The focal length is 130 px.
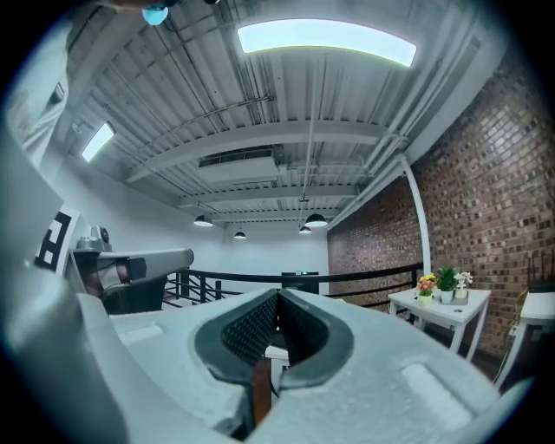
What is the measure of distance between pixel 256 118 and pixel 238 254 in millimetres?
5427

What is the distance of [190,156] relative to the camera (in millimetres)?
1691

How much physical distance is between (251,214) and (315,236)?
3033 millimetres

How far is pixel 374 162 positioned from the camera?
186.7cm

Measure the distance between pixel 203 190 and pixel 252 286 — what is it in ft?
14.673

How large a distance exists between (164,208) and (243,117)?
3.636 metres

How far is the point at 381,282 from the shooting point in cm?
217.2

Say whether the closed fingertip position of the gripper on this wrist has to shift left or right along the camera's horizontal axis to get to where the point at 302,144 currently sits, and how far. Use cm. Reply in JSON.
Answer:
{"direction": "right", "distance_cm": 38.5}

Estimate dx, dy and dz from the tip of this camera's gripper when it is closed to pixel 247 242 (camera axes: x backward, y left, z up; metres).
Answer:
(-5.811, 1.487, -0.842)

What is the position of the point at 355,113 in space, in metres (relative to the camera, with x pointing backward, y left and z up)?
(-1.331, -1.027, 1.504)

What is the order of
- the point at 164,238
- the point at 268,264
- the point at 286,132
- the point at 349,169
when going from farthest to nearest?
the point at 268,264 → the point at 164,238 → the point at 349,169 → the point at 286,132

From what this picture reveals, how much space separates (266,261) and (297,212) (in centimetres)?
259.5

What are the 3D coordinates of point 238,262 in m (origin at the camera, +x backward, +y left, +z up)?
(-5.743, 1.885, -1.807)

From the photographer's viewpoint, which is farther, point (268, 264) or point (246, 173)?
point (268, 264)

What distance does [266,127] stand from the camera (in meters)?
1.559

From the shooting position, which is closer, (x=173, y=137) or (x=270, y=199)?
(x=173, y=137)

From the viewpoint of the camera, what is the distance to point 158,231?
2.974 meters

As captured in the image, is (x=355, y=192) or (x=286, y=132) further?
(x=355, y=192)

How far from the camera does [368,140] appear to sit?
144.1cm

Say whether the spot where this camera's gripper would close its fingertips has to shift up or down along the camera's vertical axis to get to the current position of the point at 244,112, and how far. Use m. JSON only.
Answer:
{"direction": "up", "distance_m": 1.515}

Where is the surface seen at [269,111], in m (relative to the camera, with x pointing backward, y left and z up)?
(-1.422, 0.141, 1.476)

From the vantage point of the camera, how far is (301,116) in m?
1.490

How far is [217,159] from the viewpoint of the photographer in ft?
6.628

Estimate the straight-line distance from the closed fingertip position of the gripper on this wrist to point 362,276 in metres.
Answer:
1.639

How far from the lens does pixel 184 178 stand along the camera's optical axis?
2793 millimetres

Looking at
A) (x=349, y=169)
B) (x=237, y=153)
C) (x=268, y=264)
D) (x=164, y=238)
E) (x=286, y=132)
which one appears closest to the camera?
(x=286, y=132)

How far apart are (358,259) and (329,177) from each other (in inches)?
94.75
